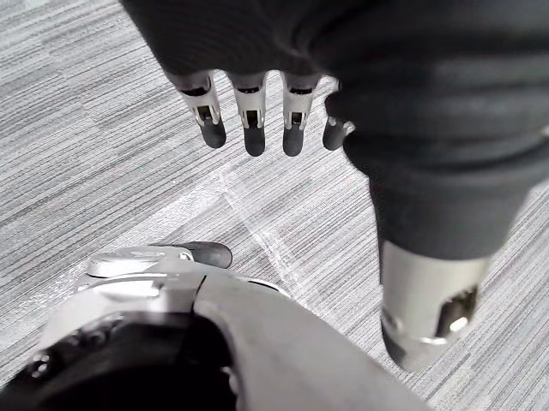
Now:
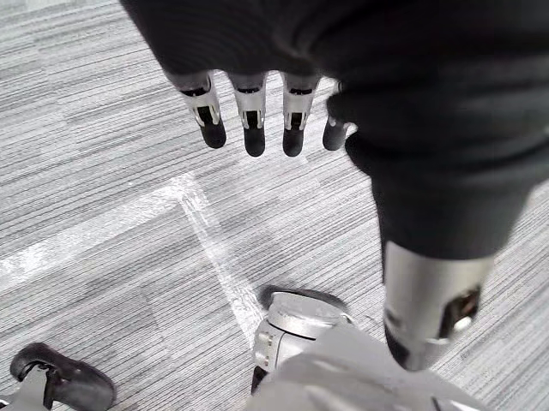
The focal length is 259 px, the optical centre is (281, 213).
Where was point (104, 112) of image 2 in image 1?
[133, 113]
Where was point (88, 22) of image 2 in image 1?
[94, 15]
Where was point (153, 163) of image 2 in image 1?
[190, 159]
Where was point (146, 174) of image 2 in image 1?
[186, 170]
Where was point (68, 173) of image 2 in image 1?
[112, 179]
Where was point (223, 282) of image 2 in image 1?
[273, 261]
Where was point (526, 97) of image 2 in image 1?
on the gripper
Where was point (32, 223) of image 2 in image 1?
[89, 232]
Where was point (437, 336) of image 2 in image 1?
on the gripper
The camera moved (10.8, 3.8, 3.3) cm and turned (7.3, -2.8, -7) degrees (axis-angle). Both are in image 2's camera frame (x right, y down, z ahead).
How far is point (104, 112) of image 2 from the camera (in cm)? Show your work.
In image 1: (133, 113)
Lens distortion: small
Corrected for the turn = (133, 113) rotated by (-7.3, 2.8, 7) degrees = (165, 136)
Disparity in x = 165 − 104 = 61 px
Pixels from centre = 165 − 281 = -116 px
Depth = (focal length × move right − pixels from centre × move ahead) / disparity = (259 × 10.8 − (-116) × 3.3) / 61 = (2797.2 − (-382.8)) / 61 = 3180 / 61 = 52.1 cm
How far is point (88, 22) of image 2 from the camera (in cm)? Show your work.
In image 1: (94, 15)
Lens distortion: small
Corrected for the turn = (94, 15) rotated by (-7.3, 2.8, 7) degrees = (148, 50)
Disparity in x = 148 − 88 = 60 px
Pixels from centre = 148 − 281 = -133 px
Depth = (focal length × move right − pixels from centre × move ahead) / disparity = (259 × 10.8 − (-133) × 3.3) / 60 = (2797.2 − (-438.9)) / 60 = 3236.1 / 60 = 53.9 cm
